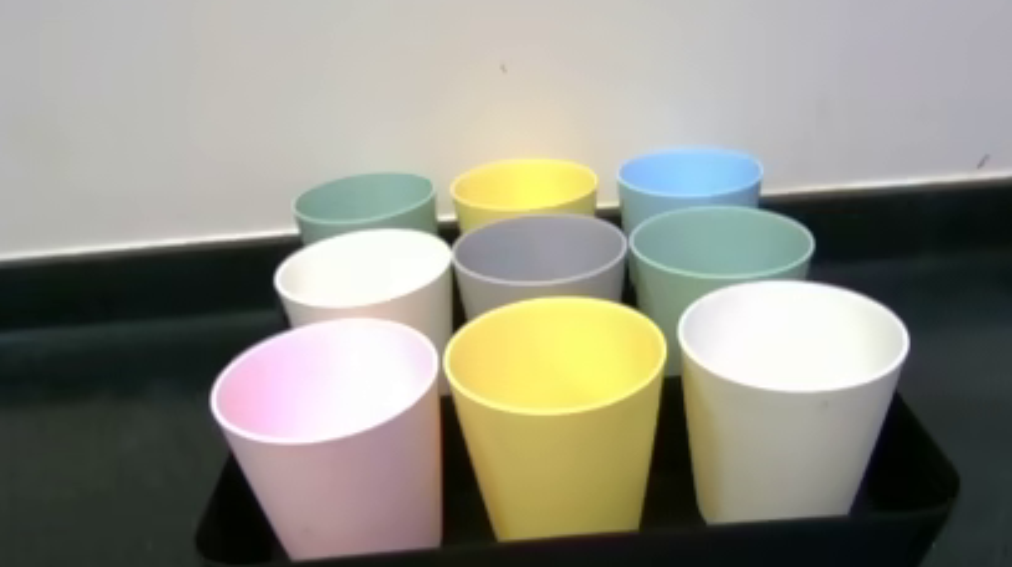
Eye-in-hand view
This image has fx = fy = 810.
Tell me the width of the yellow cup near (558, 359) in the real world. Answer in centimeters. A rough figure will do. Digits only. 6
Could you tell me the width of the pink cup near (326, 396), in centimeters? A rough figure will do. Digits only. 6
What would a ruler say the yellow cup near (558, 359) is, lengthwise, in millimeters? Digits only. 86
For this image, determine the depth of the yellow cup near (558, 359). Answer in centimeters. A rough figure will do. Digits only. 30
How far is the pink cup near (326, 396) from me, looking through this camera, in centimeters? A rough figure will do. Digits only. 30
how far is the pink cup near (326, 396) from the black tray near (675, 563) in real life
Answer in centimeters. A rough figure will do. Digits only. 14
